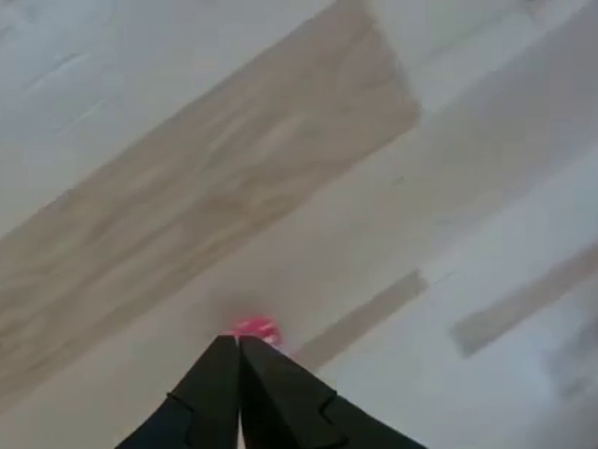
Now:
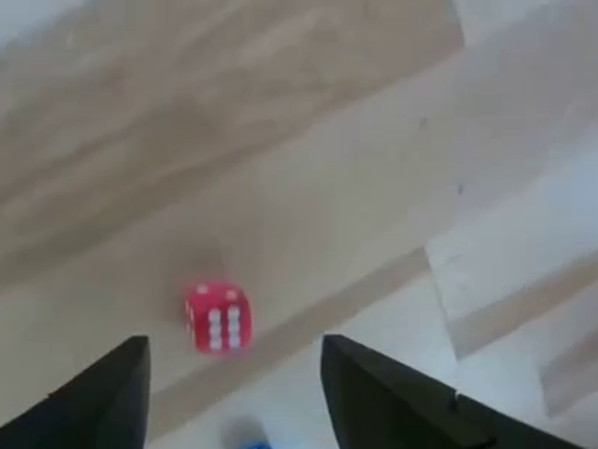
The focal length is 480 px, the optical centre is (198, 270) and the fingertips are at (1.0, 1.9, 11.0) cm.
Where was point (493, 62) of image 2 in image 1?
[450, 126]
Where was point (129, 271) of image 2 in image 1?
[190, 314]
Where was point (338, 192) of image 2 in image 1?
[341, 239]
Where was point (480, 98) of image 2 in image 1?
[445, 153]
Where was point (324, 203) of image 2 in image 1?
[331, 248]
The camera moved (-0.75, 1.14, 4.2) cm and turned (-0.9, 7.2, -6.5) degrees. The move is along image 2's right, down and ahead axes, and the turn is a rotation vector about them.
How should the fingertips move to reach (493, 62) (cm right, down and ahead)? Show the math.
In image 1: (450, 126)
Lens distortion: small
Corrected for the turn = (450, 126) rotated by (0.9, -7.2, 6.5) degrees = (392, 151)
Disparity in x = 392 - 493 = -101 px
Pixels from centre = 392 - 198 = 194 px
Depth = (focal length · move right - pixels from centre · move ahead) / disparity = (480 · (-0.75) - 194 · 4.2) / (-101) = (-360 - 814.8) / (-101) = -1174.8 / (-101) = 11.6 cm
Right of the camera = (x - centre x) · depth / focal length = (493 - 198) · 11.6 / 480 = 7.1 cm
Down from the camera = (y - centre y) · depth / focal length = (62 - 270) · 11.6 / 480 = -5.0 cm
Offset = (right, down, depth) - fingertips = (7.1, -5.0, 11.6) - (1.0, 1.9, 11.0) = (6.1, -6.9, 0.6) cm
Would the fingertips close on that exact spot? no
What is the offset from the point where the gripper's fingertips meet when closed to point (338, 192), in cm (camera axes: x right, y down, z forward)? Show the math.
In image 1: (341, 239)
Lens distortion: small
Corrected for the turn = (341, 239) rotated by (0.9, -7.2, 6.5) degrees = (280, 245)
Disparity in x = 280 - 338 = -58 px
Pixels from centre = 280 - 198 = 82 px
Depth = (focal length · move right - pixels from centre · move ahead) / disparity = (480 · (-0.75) - 82 · 4.2) / (-58) = (-360 - 344.4) / (-58) = -704.4 / (-58) = 12.1 cm
Right of the camera = (x - centre x) · depth / focal length = (338 - 198) · 12.1 / 480 = 3.5 cm
Down from the camera = (y - centre y) · depth / focal length = (192 - 270) · 12.1 / 480 = -2.0 cm
Offset = (right, down, depth) - fingertips = (3.5, -2.0, 12.1) - (1.0, 1.9, 11.0) = (2.5, -3.9, 1.1) cm
Would the fingertips close on that exact spot? no
